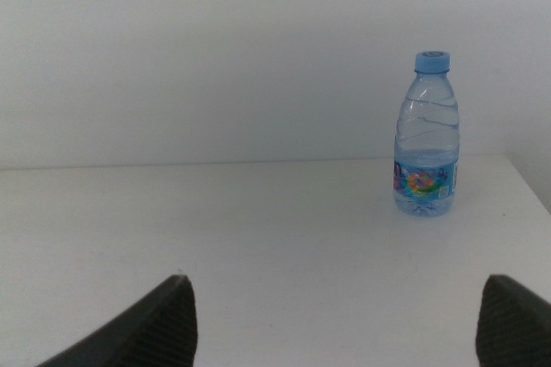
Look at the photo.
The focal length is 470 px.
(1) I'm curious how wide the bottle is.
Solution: 0.060 m
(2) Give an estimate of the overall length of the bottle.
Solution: 0.167 m
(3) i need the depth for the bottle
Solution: 0.450 m
